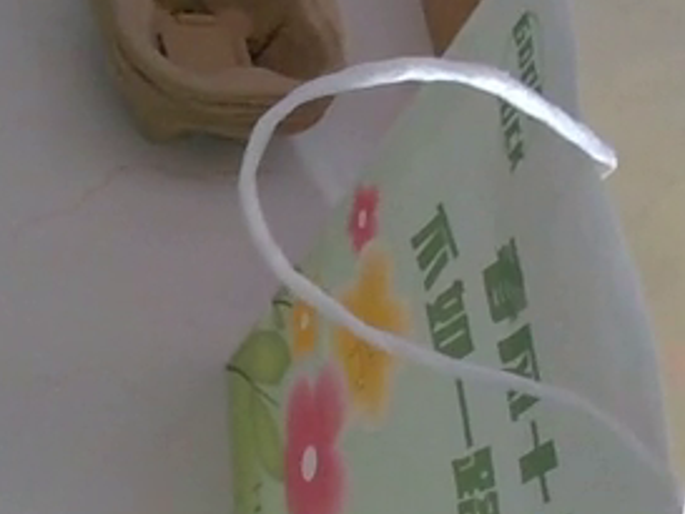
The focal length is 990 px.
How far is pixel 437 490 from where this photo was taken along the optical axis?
0.243 m

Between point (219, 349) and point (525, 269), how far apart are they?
244 mm

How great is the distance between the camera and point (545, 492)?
19.9 cm

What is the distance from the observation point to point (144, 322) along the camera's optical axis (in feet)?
1.415

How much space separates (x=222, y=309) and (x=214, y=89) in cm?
9.6

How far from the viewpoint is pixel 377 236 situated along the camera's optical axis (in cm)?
29.8

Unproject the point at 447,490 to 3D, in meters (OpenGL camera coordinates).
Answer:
(0.026, -0.057, -0.238)

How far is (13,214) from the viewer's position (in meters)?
0.431

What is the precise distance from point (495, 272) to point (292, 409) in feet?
0.470

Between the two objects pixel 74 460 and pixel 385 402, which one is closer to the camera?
pixel 385 402

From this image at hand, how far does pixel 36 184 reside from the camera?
1.454 ft

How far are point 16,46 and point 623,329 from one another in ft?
1.213

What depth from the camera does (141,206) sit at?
460mm

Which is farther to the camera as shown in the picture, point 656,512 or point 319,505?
point 319,505

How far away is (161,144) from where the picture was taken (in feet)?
1.577

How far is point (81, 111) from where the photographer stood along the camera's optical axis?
0.472 m

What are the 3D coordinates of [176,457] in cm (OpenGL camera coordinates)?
(-6.8, -8.3, -40.6)

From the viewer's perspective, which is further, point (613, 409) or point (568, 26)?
point (568, 26)

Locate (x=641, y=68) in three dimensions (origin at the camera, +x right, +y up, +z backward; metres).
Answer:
(0.077, 0.048, -0.257)

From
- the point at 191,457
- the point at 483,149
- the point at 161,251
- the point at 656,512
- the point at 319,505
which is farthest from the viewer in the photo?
the point at 161,251

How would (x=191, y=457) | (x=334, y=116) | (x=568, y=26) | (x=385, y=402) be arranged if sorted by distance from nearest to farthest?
(x=568, y=26) → (x=385, y=402) → (x=191, y=457) → (x=334, y=116)

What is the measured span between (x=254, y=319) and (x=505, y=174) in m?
0.242

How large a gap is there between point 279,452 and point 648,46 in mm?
192
